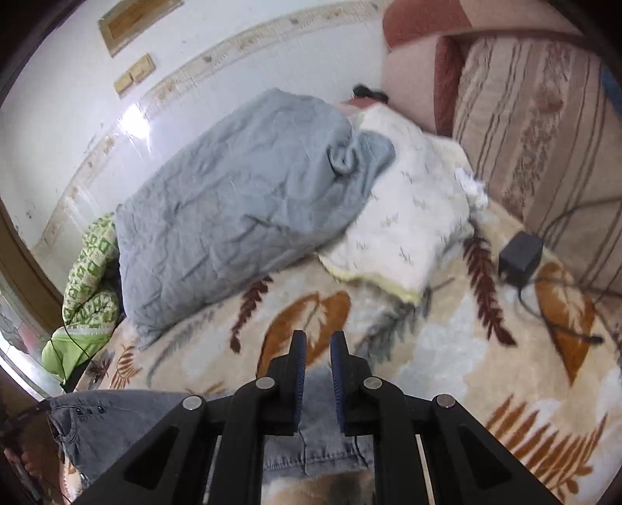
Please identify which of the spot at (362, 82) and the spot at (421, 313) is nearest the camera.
The spot at (421, 313) is the nearer one.
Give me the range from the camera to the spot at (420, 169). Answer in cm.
Depth: 30.8cm.
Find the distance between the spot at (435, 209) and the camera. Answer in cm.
Roughly 28.4cm.
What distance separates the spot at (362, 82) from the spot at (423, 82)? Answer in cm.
~24.5cm
